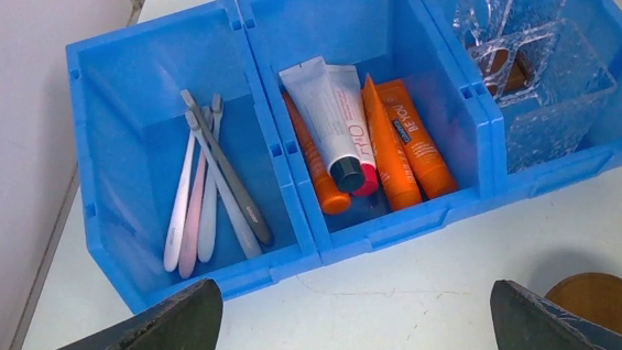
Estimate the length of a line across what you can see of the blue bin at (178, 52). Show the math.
True span ≈ 15.0 cm
Opposite edges: (82, 193), (275, 130)
Apparent span = √((275 − 82)² + (193 − 130)²) = 203 px
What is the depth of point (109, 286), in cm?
44.0
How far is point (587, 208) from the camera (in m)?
0.447
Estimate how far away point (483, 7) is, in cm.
40.8
